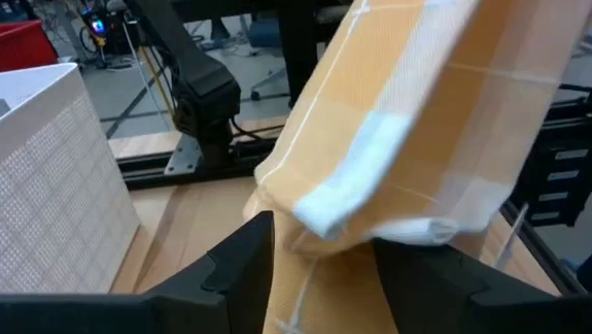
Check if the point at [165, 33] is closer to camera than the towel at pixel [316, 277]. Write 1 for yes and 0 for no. 0
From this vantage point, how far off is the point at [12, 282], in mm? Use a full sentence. The z-distance from the camera to the point at [12, 282] is 248mm.
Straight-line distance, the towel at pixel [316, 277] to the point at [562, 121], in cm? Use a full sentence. The distance separating the towel at pixel [316, 277] and the point at [562, 121] is roughly 56.0cm.
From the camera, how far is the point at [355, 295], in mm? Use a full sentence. In camera coordinates, the point at [355, 295] has a depth of 107mm.
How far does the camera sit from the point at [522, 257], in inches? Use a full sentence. In this image, the depth of the point at [522, 257] is roughly 13.6in.
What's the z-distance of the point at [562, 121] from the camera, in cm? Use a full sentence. In this image, the depth of the point at [562, 121] is roughly 49.4cm.
